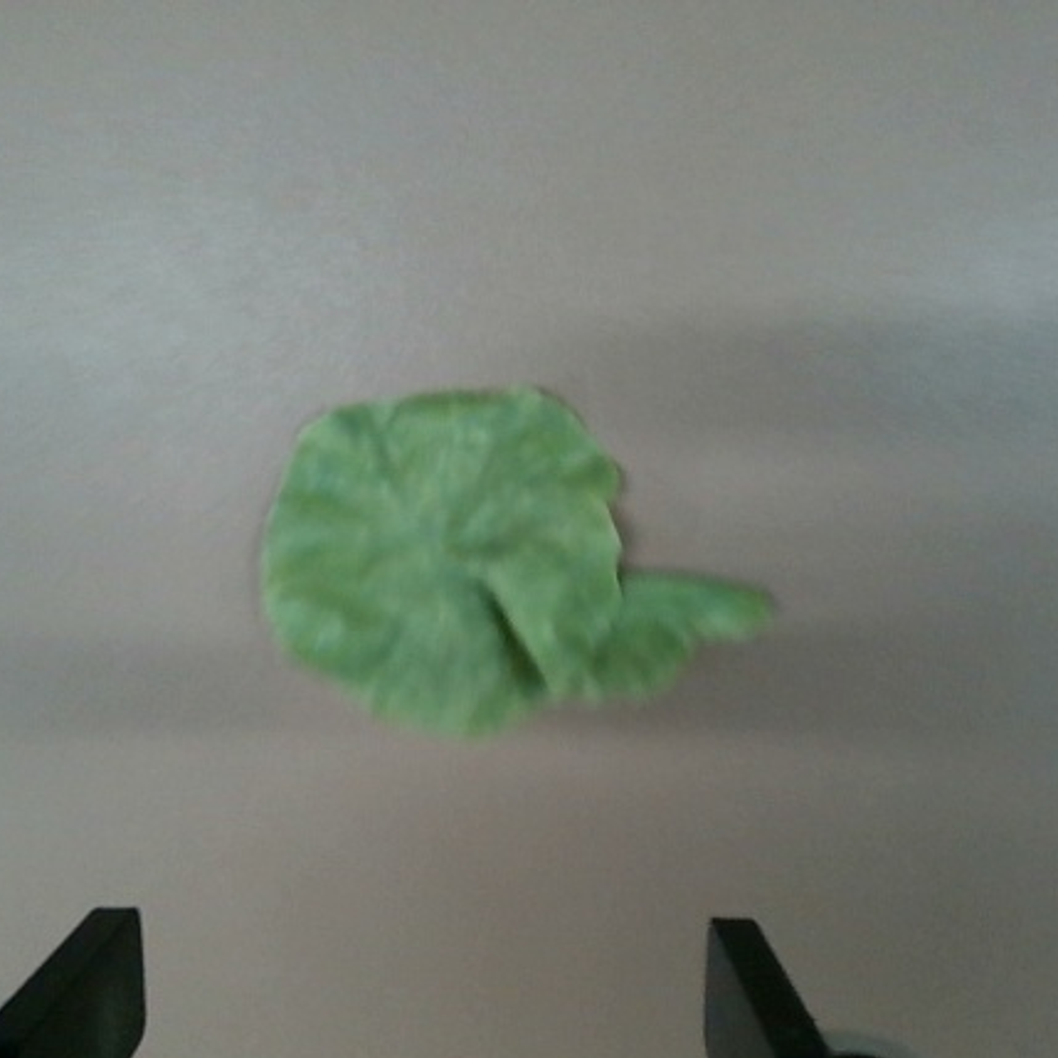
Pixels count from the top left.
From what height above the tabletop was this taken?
The camera is at 11 inches.
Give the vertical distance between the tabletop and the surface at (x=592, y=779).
Its height is 0 inches.
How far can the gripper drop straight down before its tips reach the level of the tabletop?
I'd estimate 6 inches.
